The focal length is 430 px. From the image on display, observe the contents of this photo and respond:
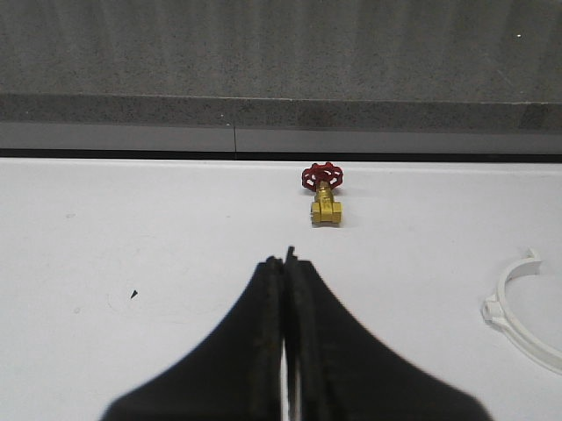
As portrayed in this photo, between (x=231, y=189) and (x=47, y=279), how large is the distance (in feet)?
0.74

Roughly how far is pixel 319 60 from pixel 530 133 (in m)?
0.31

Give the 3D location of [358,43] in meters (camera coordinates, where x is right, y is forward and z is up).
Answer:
(0.117, 0.657, 0.224)

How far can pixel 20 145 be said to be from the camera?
0.59 metres

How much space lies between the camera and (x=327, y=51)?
2.147 ft

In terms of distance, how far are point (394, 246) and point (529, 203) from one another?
19.9 centimetres

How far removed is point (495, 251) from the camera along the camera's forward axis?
0.47m

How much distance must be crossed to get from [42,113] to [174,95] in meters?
0.17

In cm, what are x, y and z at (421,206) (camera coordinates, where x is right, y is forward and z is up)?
(17.2, 53.2, -1.9)

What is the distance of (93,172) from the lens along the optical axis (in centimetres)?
57.1

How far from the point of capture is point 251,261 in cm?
45.7

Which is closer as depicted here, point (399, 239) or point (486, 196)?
point (399, 239)

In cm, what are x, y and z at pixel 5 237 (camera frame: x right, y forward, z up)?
(-30.2, 47.6, -5.1)

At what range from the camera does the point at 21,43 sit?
64.5 centimetres

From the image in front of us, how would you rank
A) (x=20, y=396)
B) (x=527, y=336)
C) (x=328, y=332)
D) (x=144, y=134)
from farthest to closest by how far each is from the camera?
(x=144, y=134) → (x=527, y=336) → (x=20, y=396) → (x=328, y=332)

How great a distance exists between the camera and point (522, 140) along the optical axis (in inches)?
23.07

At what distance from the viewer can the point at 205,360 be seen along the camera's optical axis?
0.225ft

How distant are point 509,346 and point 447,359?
6.1 cm

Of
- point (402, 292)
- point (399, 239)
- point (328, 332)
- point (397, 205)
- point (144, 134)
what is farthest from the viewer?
point (144, 134)

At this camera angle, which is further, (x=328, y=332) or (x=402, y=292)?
(x=402, y=292)

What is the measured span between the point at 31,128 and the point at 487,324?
22.96 inches

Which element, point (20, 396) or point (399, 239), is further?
point (399, 239)

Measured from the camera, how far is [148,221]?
501 millimetres
